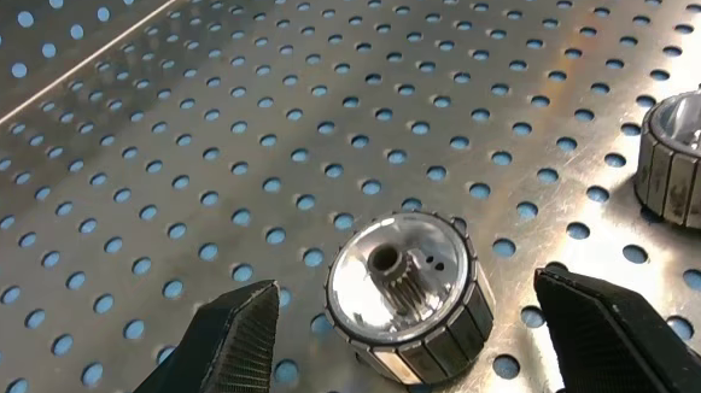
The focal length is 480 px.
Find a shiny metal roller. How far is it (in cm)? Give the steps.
Position in the image: (691, 180)
Edge pixels: (691, 92), (691, 227)
Size in the image = 227 − 92 = 135 px
Real size ≈ 3.6 cm
Distance from the camera = focal length × real size / size in the image = 480 × 3.6 / 135 = 12.8 cm
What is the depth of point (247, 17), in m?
0.24
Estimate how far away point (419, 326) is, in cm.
9.8
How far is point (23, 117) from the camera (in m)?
0.22
